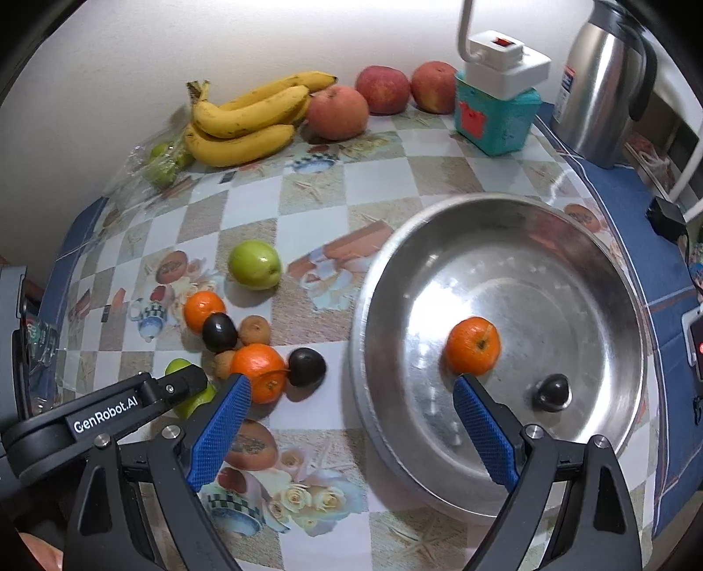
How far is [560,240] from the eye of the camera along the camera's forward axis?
17.5 cm

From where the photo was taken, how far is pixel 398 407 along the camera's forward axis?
0.524ft

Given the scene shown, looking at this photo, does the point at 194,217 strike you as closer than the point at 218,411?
No

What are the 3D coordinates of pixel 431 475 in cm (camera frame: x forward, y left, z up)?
(13.0, -4.8, -10.2)

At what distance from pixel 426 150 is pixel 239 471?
1.161 ft

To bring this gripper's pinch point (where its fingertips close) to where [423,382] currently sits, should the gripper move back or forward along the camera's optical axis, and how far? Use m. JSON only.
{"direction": "forward", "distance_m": 0.043}

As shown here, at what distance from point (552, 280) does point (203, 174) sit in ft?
1.440

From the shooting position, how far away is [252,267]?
19.0 cm

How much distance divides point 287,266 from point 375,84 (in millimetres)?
263

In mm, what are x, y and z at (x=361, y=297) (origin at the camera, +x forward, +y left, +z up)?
(169, -7, 3)

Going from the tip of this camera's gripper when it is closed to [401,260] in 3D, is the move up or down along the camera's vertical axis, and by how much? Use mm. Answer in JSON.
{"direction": "up", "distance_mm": 65}

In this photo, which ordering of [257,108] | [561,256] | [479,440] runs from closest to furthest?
[479,440] < [561,256] < [257,108]

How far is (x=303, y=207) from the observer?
9.70 inches

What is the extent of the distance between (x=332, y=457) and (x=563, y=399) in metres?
0.163

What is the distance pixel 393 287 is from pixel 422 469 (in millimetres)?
120

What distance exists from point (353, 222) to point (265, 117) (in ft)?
0.609

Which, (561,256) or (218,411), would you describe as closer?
(218,411)

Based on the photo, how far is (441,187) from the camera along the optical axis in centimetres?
23.2

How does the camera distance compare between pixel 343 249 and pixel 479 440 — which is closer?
pixel 479 440

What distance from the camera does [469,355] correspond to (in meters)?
0.148

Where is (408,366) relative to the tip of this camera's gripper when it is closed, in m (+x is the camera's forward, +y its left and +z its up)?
(0.048, -0.039, -0.007)

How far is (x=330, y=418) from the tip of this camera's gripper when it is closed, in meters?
0.063

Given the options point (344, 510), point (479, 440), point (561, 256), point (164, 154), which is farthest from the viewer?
point (164, 154)

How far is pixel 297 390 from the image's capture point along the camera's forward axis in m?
0.184

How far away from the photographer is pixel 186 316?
18.7 centimetres

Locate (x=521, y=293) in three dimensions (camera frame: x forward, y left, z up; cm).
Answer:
(18.3, -13.7, 0.7)

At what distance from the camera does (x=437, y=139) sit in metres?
0.265
